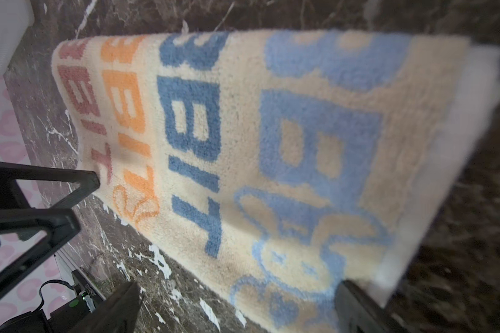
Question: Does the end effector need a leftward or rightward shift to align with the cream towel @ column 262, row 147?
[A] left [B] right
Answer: B

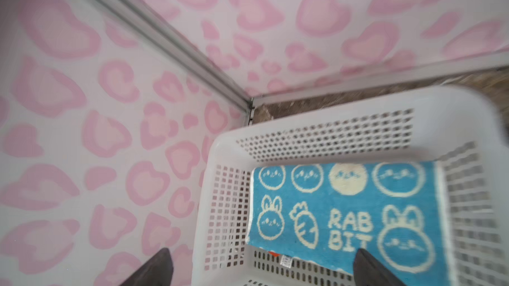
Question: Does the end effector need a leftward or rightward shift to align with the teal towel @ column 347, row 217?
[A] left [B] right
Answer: B

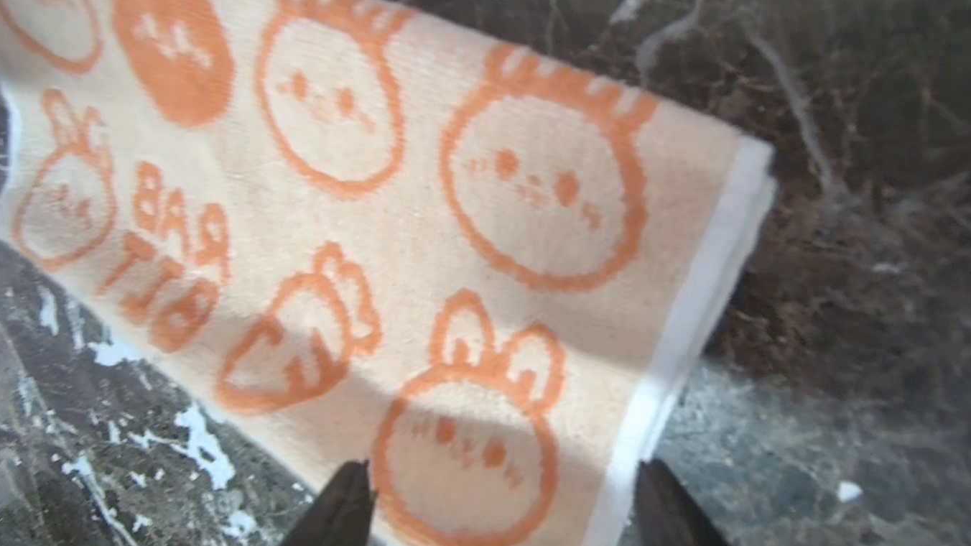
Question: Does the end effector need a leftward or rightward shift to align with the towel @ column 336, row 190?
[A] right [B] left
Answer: B

